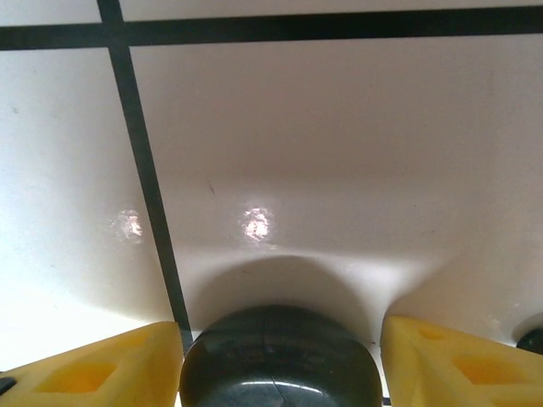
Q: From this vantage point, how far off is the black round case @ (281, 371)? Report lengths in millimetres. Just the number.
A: 75
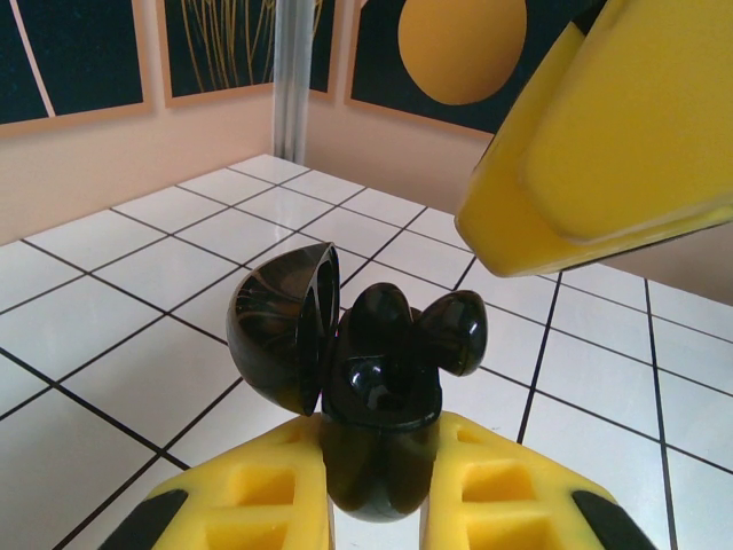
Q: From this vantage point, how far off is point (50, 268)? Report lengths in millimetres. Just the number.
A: 417
